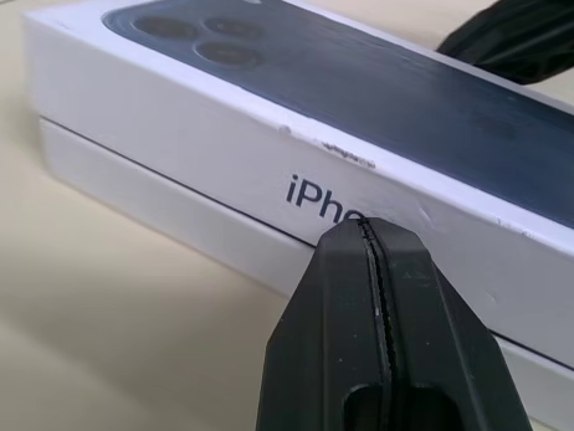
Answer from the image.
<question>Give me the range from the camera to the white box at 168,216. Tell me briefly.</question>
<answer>That's 13.1 cm.</answer>
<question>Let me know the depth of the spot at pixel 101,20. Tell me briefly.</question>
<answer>The depth is 12.4 cm.</answer>
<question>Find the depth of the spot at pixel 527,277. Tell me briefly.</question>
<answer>9.4 cm from the camera.</answer>
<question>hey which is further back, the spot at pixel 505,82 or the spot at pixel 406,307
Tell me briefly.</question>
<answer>It's the spot at pixel 505,82.</answer>
